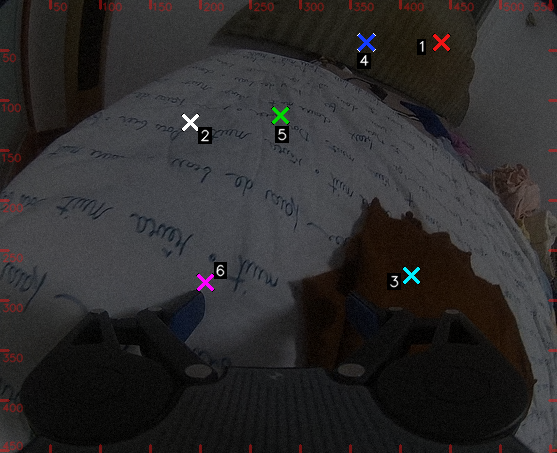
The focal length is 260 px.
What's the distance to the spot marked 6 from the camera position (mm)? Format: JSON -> {"answer_mm": 151}
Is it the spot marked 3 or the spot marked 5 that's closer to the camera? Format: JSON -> {"answer": "spot marked 3"}
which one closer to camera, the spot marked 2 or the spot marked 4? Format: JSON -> {"answer": "spot marked 2"}
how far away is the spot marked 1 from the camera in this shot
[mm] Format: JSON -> {"answer_mm": 959}
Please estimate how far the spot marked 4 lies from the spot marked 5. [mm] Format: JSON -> {"answer_mm": 1024}
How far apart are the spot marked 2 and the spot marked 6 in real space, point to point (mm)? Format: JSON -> {"answer_mm": 184}
